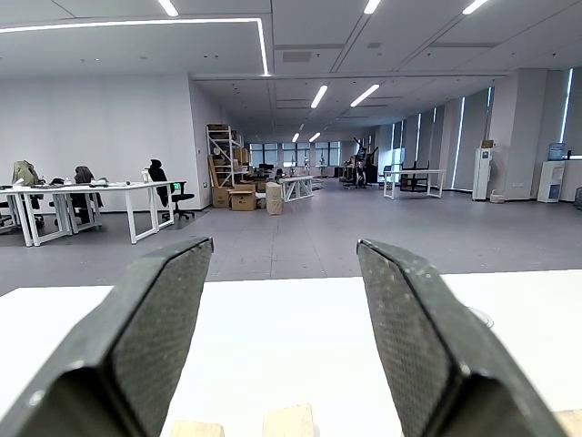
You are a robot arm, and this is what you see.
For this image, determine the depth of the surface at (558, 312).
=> about 35.9 cm
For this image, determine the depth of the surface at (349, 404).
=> about 23.1 cm
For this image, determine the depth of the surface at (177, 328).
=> about 7.4 cm
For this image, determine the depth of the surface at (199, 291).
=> about 9.0 cm
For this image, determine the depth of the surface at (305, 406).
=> about 20.4 cm
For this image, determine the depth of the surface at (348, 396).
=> about 23.9 cm
